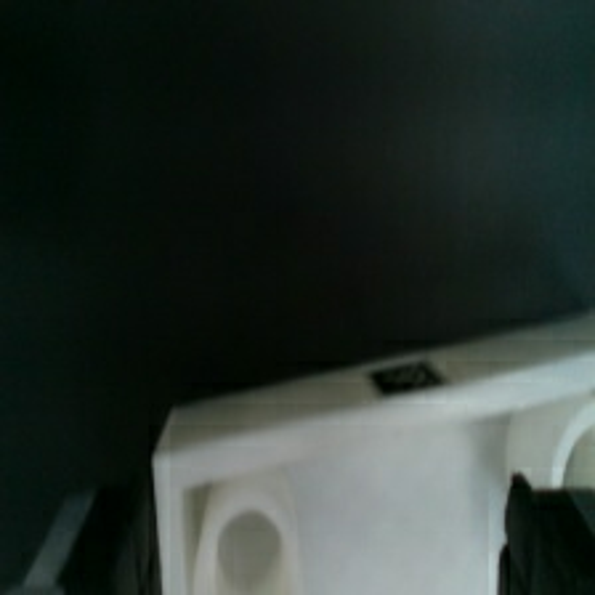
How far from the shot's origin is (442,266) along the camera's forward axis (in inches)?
6.23

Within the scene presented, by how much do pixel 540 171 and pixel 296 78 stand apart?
9.5cm

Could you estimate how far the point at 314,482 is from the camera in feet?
0.512

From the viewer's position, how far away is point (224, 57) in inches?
5.74

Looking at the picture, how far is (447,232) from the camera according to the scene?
0.158m

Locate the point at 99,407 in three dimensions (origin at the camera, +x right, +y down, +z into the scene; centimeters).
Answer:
(-7.1, 2.3, 14.8)

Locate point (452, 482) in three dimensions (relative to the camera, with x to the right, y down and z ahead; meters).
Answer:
(0.058, 0.041, 0.162)

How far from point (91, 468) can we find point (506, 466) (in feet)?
0.502

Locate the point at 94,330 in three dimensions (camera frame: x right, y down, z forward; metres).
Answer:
(-0.072, 0.007, 0.147)

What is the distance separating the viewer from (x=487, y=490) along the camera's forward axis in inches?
6.43

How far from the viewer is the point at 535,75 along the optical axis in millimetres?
157

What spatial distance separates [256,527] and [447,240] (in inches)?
3.63

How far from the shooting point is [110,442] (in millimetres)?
149

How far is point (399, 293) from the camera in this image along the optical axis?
15.7cm

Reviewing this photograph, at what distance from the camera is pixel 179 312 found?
14.9 centimetres

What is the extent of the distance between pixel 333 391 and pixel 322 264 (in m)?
0.026

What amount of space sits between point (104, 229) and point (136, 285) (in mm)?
15

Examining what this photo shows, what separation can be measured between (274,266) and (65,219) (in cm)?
7.2
